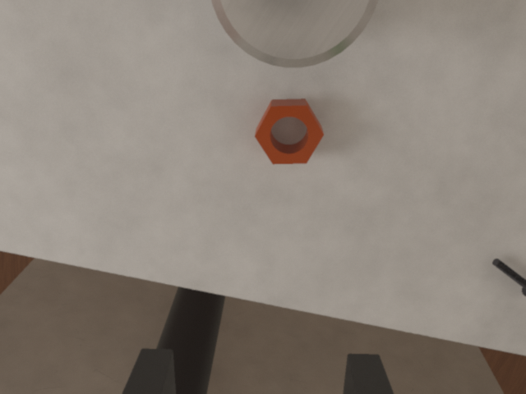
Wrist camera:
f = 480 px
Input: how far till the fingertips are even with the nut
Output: About 19.8cm
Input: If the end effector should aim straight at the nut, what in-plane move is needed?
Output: Right: 1.6cm / up: 0.5cm
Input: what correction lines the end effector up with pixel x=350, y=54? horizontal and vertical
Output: Right: 5.4cm / up: 6.5cm
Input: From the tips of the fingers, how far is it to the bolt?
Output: About 28.2cm
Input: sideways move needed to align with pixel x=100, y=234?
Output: Left: 12.5cm
